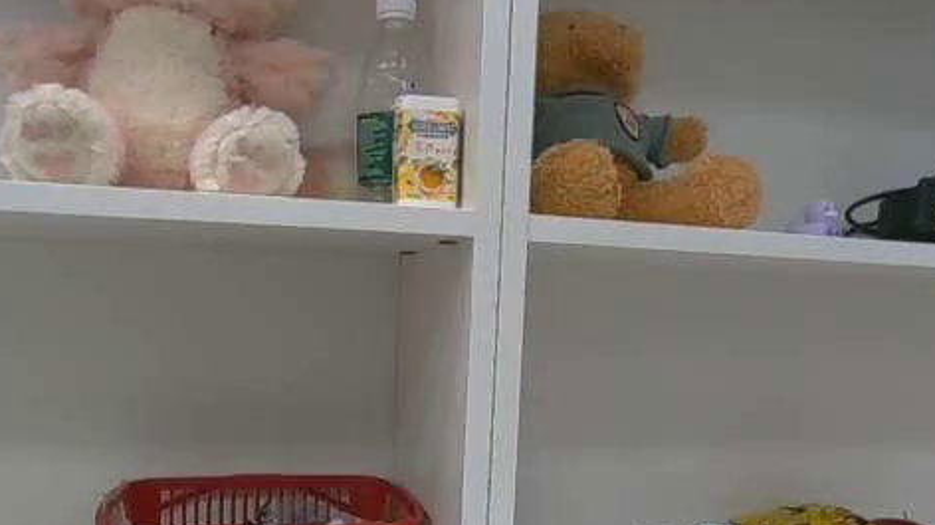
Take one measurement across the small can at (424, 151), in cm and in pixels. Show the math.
Real size ≈ 4.5 cm
Edges: (395, 151), (460, 151)
Apparent size = 460 - 395 = 65 px
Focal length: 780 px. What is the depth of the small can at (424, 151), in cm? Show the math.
Depth = focal length × real size / apparent size = 780 × 4.5 / 65 = 54.0 cm
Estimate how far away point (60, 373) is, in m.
0.69
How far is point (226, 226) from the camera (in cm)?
50.5
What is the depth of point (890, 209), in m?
0.77
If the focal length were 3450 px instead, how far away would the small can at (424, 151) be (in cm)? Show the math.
Depth = focal length × real size / apparent size = 3450 × 4.5 / 65 = 238.8 cm
